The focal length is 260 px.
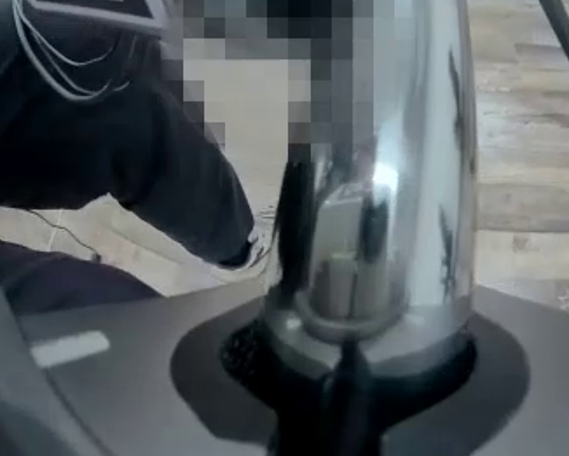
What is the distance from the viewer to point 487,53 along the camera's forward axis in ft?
1.583

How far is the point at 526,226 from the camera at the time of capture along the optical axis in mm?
392

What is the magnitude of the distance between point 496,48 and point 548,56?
167mm

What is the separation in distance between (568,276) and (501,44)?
66.8cm

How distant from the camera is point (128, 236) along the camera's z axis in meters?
0.856

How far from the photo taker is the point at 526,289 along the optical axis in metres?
0.377

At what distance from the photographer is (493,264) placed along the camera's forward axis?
415mm

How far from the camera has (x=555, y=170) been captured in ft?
1.212

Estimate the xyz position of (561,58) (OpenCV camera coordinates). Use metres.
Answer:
(0.768, -0.428, 0.369)

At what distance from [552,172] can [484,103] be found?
238 mm

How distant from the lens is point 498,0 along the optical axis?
0.486 m

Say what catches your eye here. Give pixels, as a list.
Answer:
- tube (402, 103)

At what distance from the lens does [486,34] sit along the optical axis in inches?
19.38

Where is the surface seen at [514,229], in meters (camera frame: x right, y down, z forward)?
(0.438, 0.034, 0.404)

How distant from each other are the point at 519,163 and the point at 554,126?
5.98 inches
